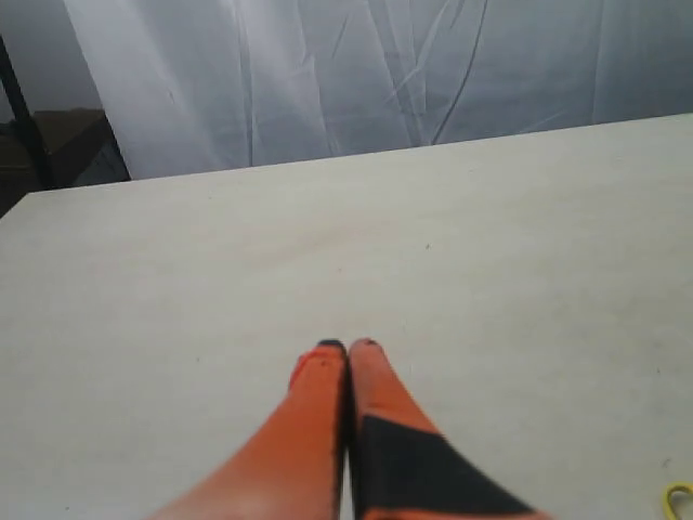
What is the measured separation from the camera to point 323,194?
60.7cm

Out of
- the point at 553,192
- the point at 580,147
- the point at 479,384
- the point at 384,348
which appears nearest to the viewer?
the point at 479,384

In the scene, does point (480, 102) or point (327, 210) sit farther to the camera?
point (480, 102)

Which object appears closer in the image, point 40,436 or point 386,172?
point 40,436

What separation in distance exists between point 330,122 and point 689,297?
53.9 cm

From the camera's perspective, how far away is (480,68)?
2.519 feet

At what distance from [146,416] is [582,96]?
28.37 inches

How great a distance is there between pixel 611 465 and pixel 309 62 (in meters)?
0.63

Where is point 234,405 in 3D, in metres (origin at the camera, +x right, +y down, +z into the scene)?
(-0.073, 0.112, 0.355)

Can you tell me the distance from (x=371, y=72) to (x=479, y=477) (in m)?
0.75

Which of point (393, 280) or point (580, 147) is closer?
point (393, 280)

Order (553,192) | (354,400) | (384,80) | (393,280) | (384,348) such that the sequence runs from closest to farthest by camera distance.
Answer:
(354,400) → (384,348) → (393,280) → (553,192) → (384,80)

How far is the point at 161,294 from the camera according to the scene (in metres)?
0.47

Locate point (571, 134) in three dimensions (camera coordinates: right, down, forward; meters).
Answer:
(0.280, -0.125, 0.664)

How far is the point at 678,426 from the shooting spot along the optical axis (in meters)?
0.30

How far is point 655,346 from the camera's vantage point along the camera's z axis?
357 mm

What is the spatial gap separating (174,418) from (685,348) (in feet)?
1.11

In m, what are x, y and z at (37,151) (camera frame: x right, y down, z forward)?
(-0.446, -0.123, 0.782)

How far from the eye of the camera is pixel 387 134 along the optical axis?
32.19 inches

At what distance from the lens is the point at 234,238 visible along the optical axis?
54.1 centimetres

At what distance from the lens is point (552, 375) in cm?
34.6

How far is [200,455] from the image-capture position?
12.81 inches

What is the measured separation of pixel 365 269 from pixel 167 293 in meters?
0.18
